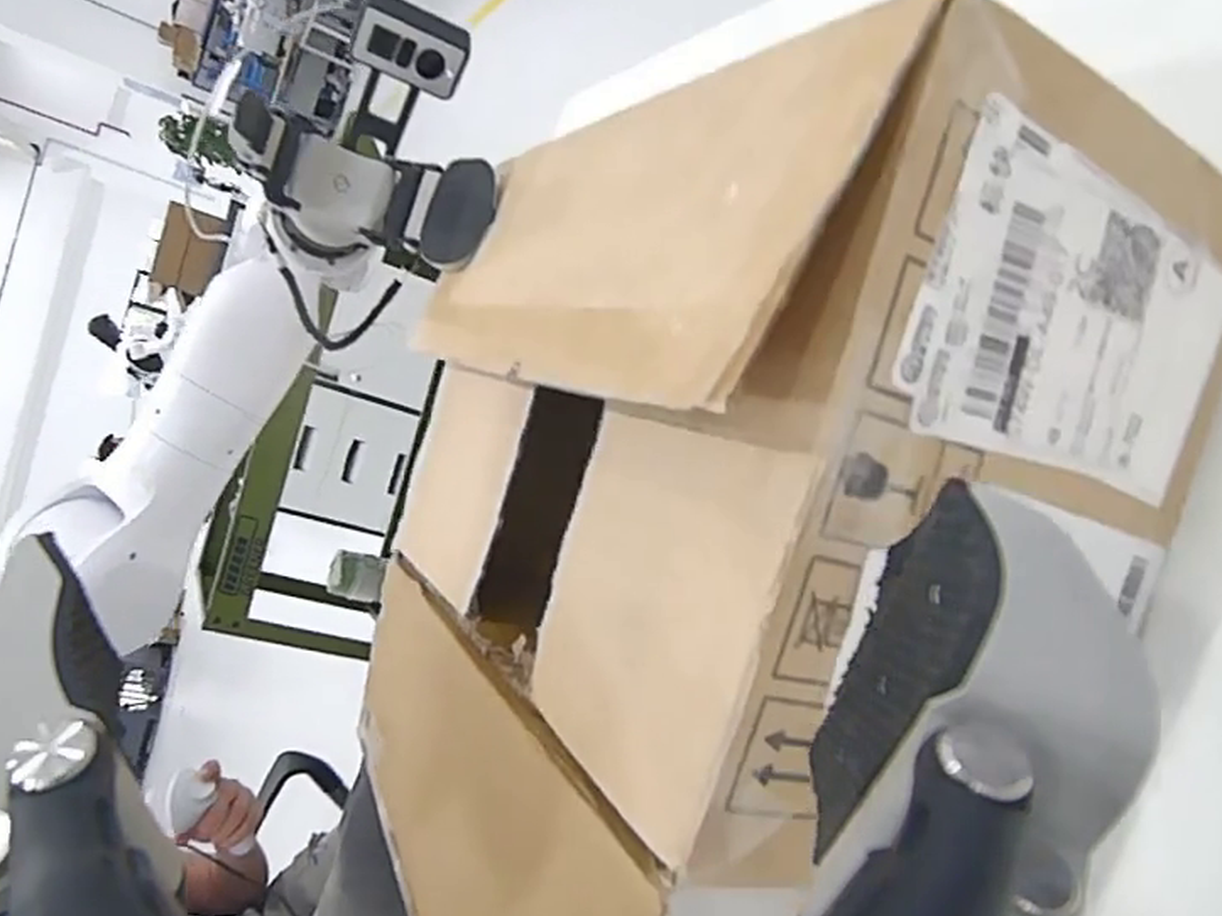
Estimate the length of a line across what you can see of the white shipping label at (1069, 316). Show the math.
Physical size: about 8.0 cm
Endpoints: (1020, 461), (1116, 183)
Apparent size = sqrt((1116 - 1020)^2 + (461 - 183)^2) = 294 px
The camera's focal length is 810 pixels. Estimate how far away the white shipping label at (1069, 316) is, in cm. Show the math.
Depth = focal length * physical size / apparent size = 810 * 8.0 / 294 = 22.0 cm
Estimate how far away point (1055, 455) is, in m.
0.222
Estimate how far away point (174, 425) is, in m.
0.561
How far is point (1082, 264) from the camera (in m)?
0.210
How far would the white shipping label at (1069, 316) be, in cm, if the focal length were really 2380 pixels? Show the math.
Depth = focal length * physical size / apparent size = 2380 * 8.0 / 294 = 64.8 cm
